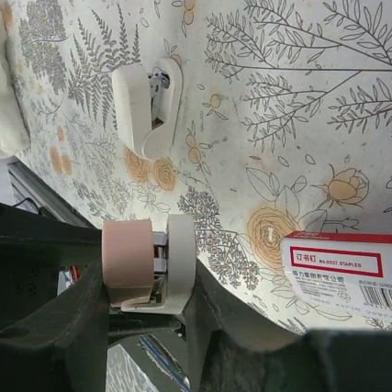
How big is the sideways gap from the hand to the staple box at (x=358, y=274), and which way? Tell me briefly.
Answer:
3.4 inches to the right, roughly.
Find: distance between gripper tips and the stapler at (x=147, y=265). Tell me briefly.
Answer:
Looks like 1.3 inches.
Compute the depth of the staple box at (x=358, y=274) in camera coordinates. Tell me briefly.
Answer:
Roughly 5.8 inches.
